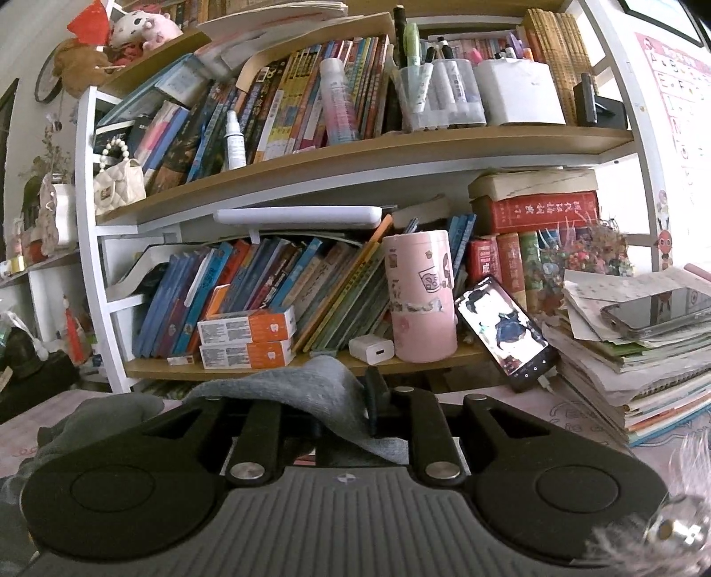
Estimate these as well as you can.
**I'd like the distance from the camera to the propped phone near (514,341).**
0.379 m

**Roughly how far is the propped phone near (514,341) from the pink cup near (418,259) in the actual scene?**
0.164 m

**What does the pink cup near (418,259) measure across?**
0.080 m

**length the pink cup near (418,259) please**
0.161 m

